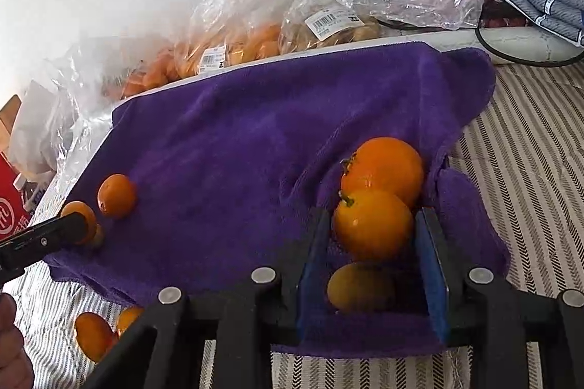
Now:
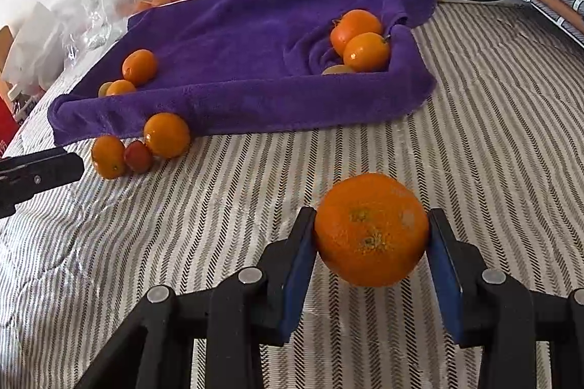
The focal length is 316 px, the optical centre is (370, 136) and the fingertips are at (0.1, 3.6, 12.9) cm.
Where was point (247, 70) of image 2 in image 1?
[236, 216]
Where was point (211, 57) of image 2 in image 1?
[195, 187]
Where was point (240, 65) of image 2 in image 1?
[228, 205]
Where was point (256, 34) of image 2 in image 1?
[249, 147]
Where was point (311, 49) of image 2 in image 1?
[320, 186]
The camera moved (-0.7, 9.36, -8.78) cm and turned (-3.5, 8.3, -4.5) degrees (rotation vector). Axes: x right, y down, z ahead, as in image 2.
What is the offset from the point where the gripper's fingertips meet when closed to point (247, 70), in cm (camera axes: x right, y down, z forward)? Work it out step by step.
In image 1: (236, 216)
Lens distortion: too large to triangulate
Depth ~ 25.5 cm
Right of the camera ~ -10.8 cm
Down from the camera ~ -5.7 cm
Offset = (right, down, depth) - fingertips = (-10.8, -5.7, 25.5) - (0.1, 3.6, 12.9) = (-10.9, -9.3, 12.6) cm
Is that point where the fingertips would close? no
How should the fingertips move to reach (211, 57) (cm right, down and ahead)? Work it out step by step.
In image 1: (195, 187)
Lens distortion: too large to triangulate
Depth ~ 28.0 cm
Right of the camera ~ -16.0 cm
Down from the camera ~ -7.9 cm
Offset = (right, down, depth) - fingertips = (-16.0, -7.9, 28.0) - (0.1, 3.6, 12.9) = (-16.1, -11.5, 15.1) cm
Is that point where the fingertips would close? no
